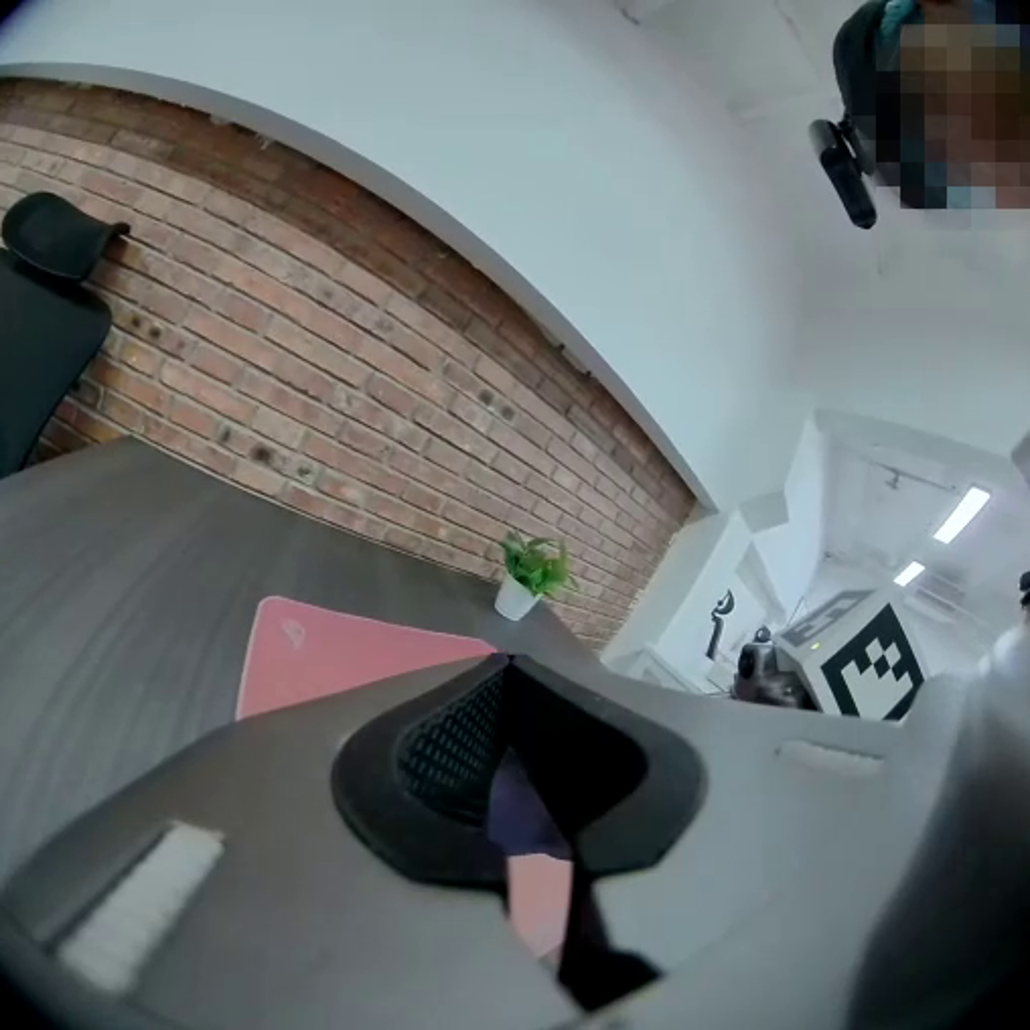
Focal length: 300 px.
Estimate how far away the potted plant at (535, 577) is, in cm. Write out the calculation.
Actual span ≈ 17.0 cm
Edges: (503, 576), (572, 580)
Apparent span = √((572 − 503)² + (580 − 576)²) = 69 px
Depth = focal length × actual span / apparent span = 300 × 17.0 / 69 = 73.9 cm
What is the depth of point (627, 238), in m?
0.602
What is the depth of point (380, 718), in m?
0.061
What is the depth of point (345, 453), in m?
0.625
